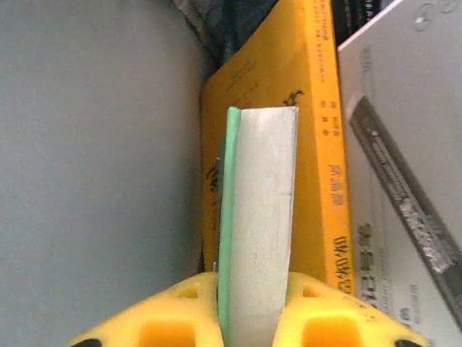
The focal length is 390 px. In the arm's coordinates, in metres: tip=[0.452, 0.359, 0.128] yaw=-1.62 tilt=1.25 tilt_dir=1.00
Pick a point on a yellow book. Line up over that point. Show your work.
Yellow book: pixel (283, 66)
Where the gripper would land: (431, 271)
Offset right in the picture ≈ -0.072 m
Offset up in the picture ≈ 0.077 m
Picture right, in the arm's axes = (cos(yaw), sin(yaw)) = (cos(-1.62), sin(-1.62)) = (-0.049, -0.999)
Picture up, in the arm's axes = (-sin(yaw), cos(yaw)) = (0.999, -0.049)
Move = offset right × picture right + offset up × picture up = -0.072 × (-0.049, -0.999) + 0.077 × (0.999, -0.049) = (0.080, 0.068) m
New position = tip + move = (0.452, 0.359) + (0.080, 0.068) = (0.532, 0.427) m
Distance to move = √(0.080² + 0.068²) = 0.105 m
Lined up already (within 0.02 m)? 0.105 ≥ 0.02, so no
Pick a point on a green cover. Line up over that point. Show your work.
Green cover: pixel (233, 120)
Where the gripper would land: (431, 271)
Offset right in the picture ≈ 0.018 m (measured parallel to the ground, though from here the point appears left of the landing spot)
Offset up in the picture ≈ 0.040 m
Picture right, in the arm's axes = (cos(yaw), sin(yaw)) = (cos(-1.62), sin(-1.62)) = (-0.049, -0.999)
Picture up, in the arm's axes = (-sin(yaw), cos(yaw)) = (0.999, -0.049)
Move = offset right × picture right + offset up × picture up = 0.018 × (-0.049, -0.999) + 0.040 × (0.999, -0.049) = (0.039, -0.020) m
New position = tip + move = (0.452, 0.359) + (0.039, -0.020) = (0.491, 0.339) m
Distance to move = √(0.039² + (-0.020)²) = 0.044 m
Lined up already (within 0.02 m)? 0.044 ≥ 0.02, so no
